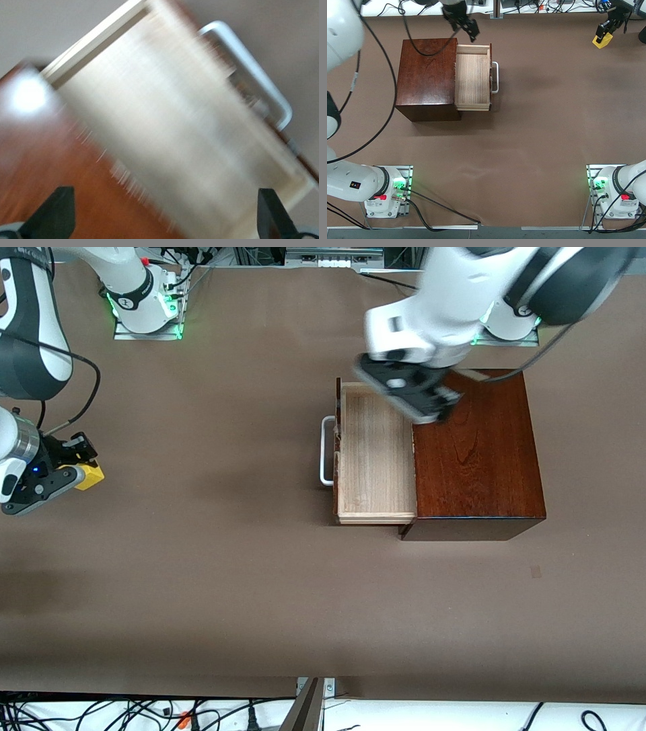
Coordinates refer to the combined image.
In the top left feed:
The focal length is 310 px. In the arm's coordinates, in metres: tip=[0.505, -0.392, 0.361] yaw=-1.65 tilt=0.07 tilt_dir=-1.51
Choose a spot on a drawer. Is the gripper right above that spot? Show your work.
Drawer: pixel (185, 123)
Spot straight below the gripper: (165, 110)
Gap right in the picture ≈ 0.026 m
Gap up in the picture ≈ -0.018 m
Picture right, in the arm's axes = (cos(yaw), sin(yaw)) = (cos(-1.65), sin(-1.65)) = (-0.079, -0.997)
Picture up, in the arm's axes = (-sin(yaw), cos(yaw)) = (0.997, -0.079)
Move = gap right × picture right + gap up × picture up = 0.026 × (-0.079, -0.997) + (-0.018) × (0.997, -0.079) = (-0.020, -0.024) m
Target = tip + move = (0.505, -0.392) + (-0.020, -0.024) = (0.485, -0.416) m
Length of the move = √((-0.020)² + (-0.024)²) = 0.031 m
Lined up (within 0.02 m)? 0.031 ≥ 0.02, so no
